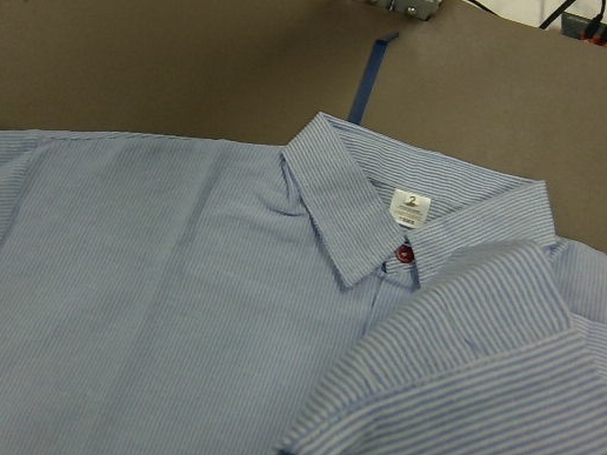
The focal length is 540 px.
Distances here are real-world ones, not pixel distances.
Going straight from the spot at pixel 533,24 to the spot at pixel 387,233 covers thirty-four centimetres.
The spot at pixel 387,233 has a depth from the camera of thirty-seven centimetres.
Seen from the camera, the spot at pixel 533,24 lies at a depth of fifty-six centimetres.
